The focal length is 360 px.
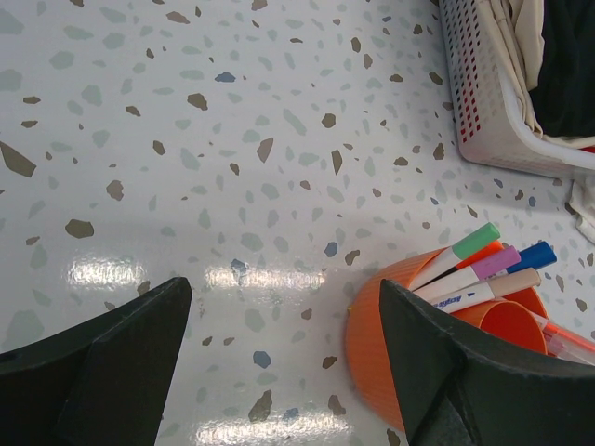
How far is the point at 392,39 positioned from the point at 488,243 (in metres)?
0.310

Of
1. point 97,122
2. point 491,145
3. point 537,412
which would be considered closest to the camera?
point 537,412

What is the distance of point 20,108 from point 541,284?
546 millimetres

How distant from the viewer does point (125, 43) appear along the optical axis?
31.7cm

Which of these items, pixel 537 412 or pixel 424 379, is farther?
pixel 424 379

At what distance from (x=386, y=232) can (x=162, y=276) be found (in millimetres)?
213

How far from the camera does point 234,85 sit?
0.345 metres

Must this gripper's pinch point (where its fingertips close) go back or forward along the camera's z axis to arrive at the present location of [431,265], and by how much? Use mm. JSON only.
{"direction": "forward", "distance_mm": 112}

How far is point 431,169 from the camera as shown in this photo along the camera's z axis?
1.341 ft

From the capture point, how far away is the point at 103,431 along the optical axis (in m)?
0.083

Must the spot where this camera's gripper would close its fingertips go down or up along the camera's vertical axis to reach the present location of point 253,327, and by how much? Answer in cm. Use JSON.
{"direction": "down", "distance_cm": 5.9}

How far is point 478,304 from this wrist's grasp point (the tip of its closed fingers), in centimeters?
16.5

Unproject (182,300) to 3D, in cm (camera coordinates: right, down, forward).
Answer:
(-4.6, 2.9, 13.9)

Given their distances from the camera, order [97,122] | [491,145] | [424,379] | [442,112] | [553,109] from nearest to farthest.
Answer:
[424,379] → [97,122] → [553,109] → [491,145] → [442,112]

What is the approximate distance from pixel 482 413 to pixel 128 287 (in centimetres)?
26.4

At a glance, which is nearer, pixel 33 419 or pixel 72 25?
pixel 33 419

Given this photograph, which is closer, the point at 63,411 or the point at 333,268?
the point at 63,411

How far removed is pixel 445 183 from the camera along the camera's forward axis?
41.1 cm

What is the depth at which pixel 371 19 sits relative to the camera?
17.10 inches

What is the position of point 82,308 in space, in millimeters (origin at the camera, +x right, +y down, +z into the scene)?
(-159, 59, 257)

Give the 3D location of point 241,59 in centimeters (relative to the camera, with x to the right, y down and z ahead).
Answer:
(-6.1, -16.4, 35.5)

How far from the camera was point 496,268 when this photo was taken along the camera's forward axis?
245mm

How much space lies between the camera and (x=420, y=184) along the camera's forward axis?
1.304ft

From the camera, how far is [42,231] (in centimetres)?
26.0

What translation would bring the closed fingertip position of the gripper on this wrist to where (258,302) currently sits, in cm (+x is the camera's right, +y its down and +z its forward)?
(-2.9, 4.0, 15.5)

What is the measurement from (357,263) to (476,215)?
0.171 metres

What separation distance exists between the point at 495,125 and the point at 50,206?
39.3cm
